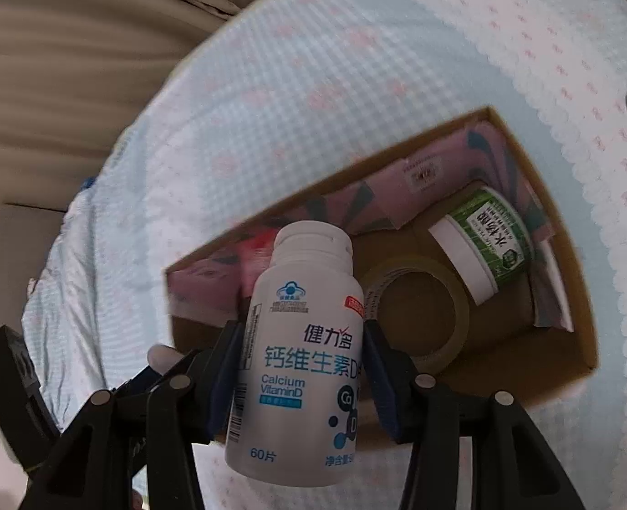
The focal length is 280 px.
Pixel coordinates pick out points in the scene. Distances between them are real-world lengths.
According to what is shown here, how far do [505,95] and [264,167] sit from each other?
29.6 centimetres

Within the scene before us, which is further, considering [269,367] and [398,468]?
[398,468]

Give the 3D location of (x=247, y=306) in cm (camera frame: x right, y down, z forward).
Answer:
(-7.7, 6.1, 31.7)

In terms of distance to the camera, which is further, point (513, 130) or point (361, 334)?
point (513, 130)

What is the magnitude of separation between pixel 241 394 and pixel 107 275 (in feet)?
2.273

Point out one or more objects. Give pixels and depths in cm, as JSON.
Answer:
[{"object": "green-labelled bottle", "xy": [484, 244], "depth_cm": 15.1}, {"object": "tape roll", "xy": [420, 315], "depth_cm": 22.6}, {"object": "white vitamin bottle", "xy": [304, 356], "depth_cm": 9.0}]

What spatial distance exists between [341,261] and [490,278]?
10.6 cm

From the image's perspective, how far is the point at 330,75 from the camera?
0.997ft

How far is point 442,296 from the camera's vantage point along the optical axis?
0.219 m

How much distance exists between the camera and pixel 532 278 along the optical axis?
16.6 cm

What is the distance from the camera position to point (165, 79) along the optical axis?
1.968 feet

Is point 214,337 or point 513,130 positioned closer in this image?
point 513,130

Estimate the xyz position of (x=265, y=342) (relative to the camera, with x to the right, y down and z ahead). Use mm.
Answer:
(-17, 31, 95)

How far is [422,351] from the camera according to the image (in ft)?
0.724

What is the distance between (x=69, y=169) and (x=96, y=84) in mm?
440

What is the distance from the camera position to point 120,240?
1.779ft

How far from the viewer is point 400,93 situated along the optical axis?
0.257 meters

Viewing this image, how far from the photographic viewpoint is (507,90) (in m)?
0.196
